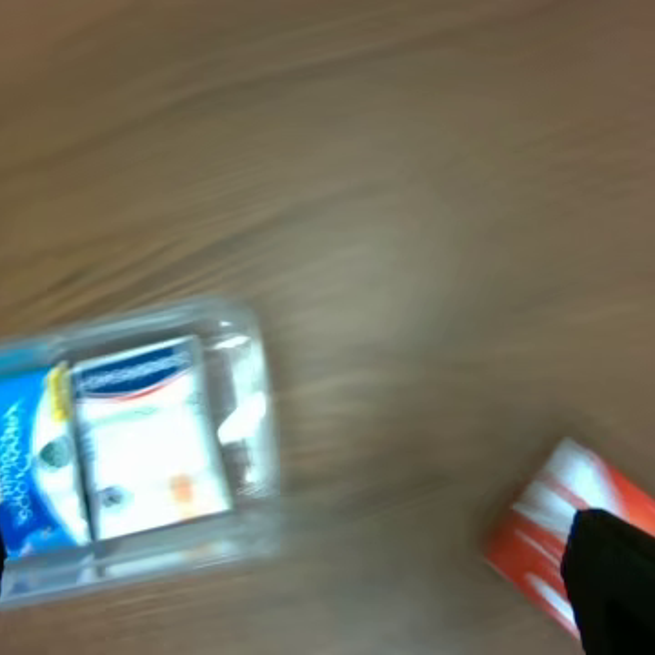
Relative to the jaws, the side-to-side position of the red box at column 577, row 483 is 171 mm right.
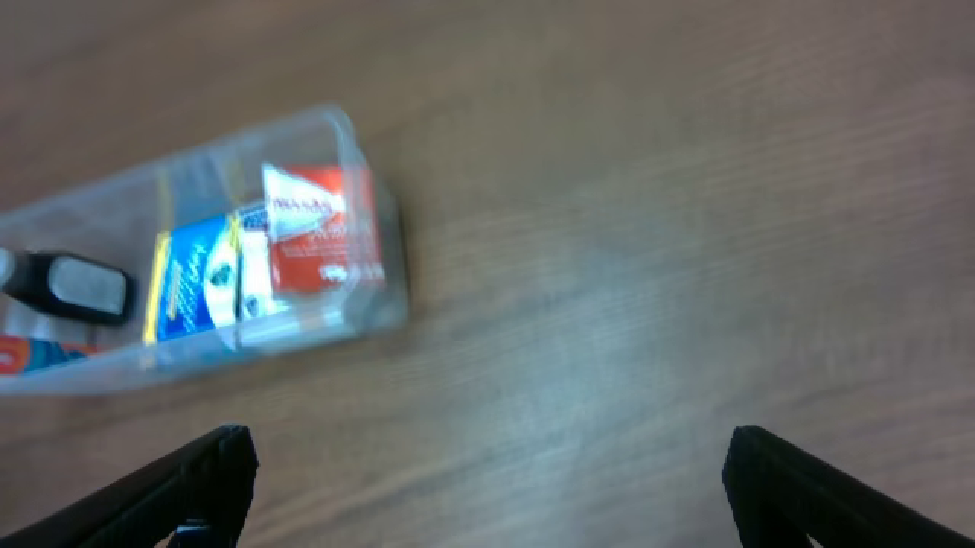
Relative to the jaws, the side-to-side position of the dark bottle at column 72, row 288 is 327 mm left.
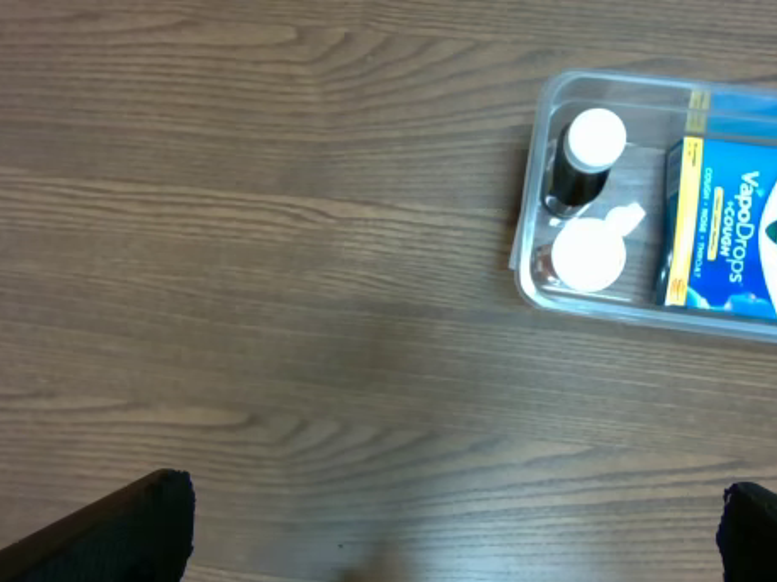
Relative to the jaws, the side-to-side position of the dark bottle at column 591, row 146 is 70 mm right.
